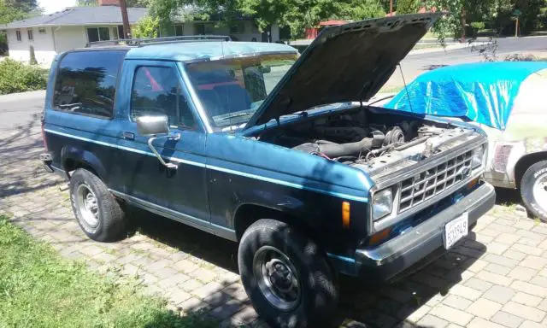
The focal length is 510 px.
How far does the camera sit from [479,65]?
263 inches

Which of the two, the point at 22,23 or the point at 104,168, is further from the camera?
the point at 22,23

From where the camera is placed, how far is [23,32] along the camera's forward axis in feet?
137

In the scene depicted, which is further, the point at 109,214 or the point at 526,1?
the point at 526,1

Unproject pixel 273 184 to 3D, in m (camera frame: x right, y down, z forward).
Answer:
(0.00, 0.15, 3.57)

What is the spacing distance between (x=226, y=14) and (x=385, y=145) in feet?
110

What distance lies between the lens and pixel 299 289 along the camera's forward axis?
3602 mm

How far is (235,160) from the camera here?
3.80 metres

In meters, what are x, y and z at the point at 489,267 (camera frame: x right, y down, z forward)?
(1.92, 0.92, 4.57)

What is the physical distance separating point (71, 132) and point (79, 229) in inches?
50.0

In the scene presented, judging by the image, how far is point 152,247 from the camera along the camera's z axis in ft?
17.8

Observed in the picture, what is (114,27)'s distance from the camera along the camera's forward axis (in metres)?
40.6

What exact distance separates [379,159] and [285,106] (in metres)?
0.97

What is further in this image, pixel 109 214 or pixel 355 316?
pixel 109 214

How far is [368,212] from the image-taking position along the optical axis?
10.4 feet

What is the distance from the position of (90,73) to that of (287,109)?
7.66ft

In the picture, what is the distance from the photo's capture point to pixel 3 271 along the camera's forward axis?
483 centimetres

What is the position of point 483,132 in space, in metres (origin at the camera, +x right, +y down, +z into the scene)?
(1.83, -0.27, 4.47)

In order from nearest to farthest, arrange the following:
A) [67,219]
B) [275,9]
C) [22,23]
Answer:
[67,219]
[275,9]
[22,23]

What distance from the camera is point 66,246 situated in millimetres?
5578

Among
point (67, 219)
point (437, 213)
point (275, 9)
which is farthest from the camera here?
point (275, 9)

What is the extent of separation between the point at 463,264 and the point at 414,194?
1503 mm

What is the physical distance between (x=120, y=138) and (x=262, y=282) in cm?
199
